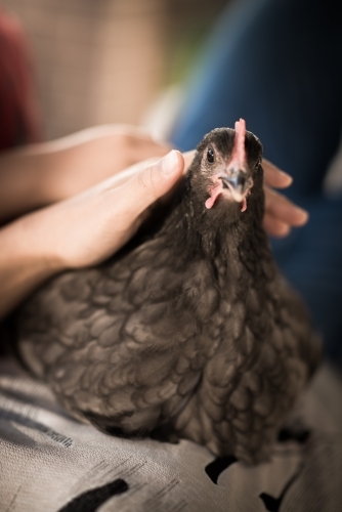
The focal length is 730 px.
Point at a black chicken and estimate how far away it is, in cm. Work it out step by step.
Location: (181, 320)
Endpoints: (108, 430), (261, 147)
Apparent size = √((261 − 108)² + (430 − 147)²) = 322 px
True size ≈ 20.0 cm
Distance = focal length × true size / apparent size = 730 × 20.0 / 322 = 45.3 cm
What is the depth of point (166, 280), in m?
0.45
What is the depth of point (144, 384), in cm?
44.3
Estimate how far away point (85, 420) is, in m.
0.46
